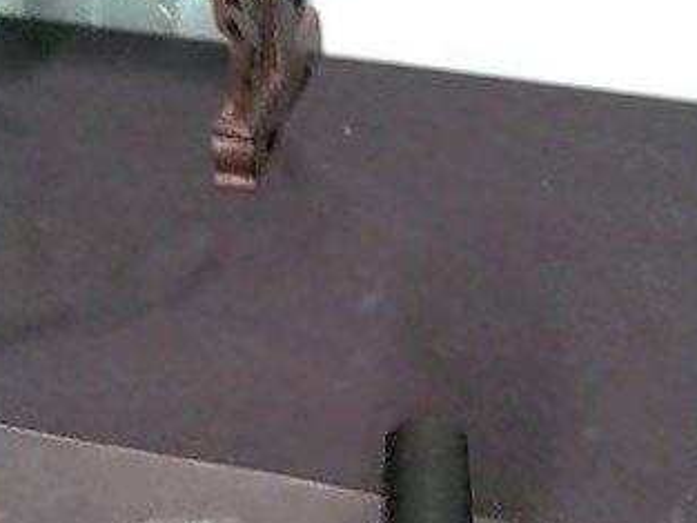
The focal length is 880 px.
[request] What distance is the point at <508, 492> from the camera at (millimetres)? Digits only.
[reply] 206
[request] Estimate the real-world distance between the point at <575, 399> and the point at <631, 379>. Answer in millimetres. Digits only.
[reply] 18
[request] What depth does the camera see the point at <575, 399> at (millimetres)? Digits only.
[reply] 228
